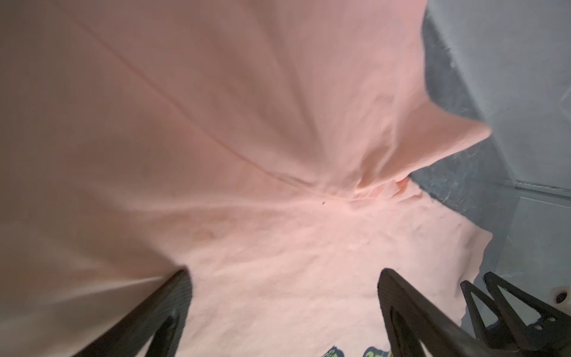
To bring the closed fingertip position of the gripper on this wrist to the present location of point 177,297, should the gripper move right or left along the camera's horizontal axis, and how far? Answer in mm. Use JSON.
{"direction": "left", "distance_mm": 45}

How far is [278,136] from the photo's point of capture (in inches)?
4.32

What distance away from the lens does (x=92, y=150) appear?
2.85 inches

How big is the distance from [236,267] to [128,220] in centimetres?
5.7

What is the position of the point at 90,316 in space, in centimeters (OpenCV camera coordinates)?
(-7.9, 5.5, 8.1)

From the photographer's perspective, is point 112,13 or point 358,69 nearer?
point 112,13

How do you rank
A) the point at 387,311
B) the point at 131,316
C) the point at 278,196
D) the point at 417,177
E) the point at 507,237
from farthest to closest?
the point at 507,237, the point at 417,177, the point at 278,196, the point at 387,311, the point at 131,316

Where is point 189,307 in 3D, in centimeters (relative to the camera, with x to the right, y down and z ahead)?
(-4.8, 6.4, 10.0)

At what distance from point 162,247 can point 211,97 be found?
6.7 cm

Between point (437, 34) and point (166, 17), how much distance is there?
22.4cm

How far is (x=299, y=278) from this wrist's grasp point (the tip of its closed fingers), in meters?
0.05

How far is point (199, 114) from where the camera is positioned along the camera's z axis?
0.09 m

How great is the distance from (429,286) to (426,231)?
9.4cm

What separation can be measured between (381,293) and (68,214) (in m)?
0.13

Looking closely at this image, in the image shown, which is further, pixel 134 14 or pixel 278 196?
pixel 278 196

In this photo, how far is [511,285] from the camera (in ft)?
0.89

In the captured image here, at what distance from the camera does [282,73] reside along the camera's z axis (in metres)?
0.10

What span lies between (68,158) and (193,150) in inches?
1.58

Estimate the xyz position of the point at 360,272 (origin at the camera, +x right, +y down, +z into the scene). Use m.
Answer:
(0.067, 0.083, 0.177)

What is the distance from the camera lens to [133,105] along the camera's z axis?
7.6 centimetres

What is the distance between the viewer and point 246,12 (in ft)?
0.30

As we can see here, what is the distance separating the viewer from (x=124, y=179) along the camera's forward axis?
3.10 inches

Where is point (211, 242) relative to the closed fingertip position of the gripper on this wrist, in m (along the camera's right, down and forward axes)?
(-0.037, -0.018, 0.007)

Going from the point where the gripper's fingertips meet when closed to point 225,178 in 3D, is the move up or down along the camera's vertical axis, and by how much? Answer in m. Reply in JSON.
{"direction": "up", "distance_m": 0.048}

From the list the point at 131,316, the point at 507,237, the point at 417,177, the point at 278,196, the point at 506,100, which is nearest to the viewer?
the point at 131,316

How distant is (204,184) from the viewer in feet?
0.31

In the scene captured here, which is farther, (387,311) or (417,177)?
(417,177)
